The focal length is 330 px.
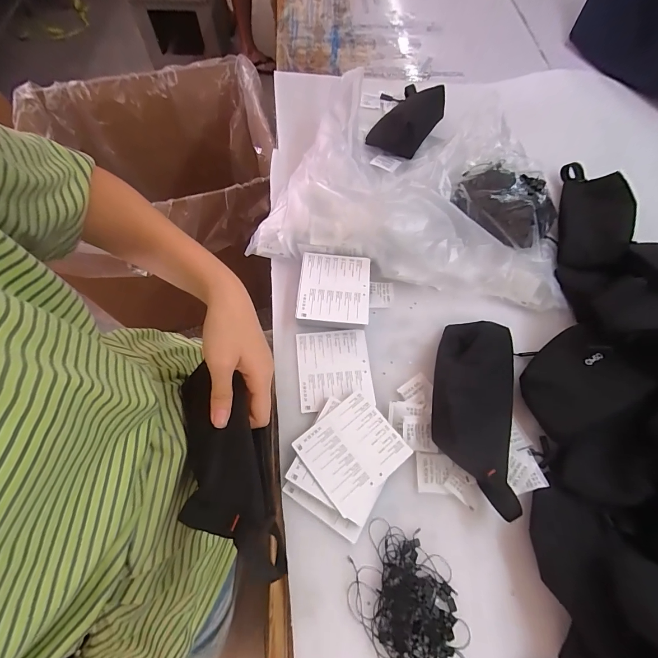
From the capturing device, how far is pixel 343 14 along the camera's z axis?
77.7 cm

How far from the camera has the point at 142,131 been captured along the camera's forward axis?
3.532 ft

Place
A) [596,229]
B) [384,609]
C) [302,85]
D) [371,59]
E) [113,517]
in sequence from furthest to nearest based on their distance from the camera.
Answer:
[371,59] → [302,85] → [596,229] → [384,609] → [113,517]

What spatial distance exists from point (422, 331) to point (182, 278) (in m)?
0.30

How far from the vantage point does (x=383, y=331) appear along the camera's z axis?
447 mm

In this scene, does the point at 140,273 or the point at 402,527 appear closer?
the point at 402,527

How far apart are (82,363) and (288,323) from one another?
24.6cm

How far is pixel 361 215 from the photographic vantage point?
41.0 centimetres

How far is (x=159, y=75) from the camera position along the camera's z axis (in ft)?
2.94

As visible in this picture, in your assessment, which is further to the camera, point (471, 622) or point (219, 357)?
point (471, 622)

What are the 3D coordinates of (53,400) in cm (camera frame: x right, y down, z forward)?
(-16.7, 4.3, 20.2)

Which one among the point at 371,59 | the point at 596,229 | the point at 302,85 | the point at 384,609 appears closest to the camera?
the point at 384,609

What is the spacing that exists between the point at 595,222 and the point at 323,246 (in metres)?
0.38

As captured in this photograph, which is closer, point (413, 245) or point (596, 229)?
point (413, 245)

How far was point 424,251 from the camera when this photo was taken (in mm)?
401

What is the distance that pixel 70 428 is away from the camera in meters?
0.22

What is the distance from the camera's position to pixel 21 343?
0.19 metres

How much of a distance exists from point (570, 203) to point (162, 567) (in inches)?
27.82

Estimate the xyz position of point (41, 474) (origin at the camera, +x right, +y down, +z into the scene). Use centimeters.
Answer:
(-17.8, 8.9, 20.9)

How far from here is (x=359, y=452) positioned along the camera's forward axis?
1.214 feet

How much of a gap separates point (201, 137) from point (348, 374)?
3.366ft

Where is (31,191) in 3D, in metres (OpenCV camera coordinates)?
(-0.221, -0.103, 0.242)

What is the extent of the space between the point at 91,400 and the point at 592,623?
0.45 meters
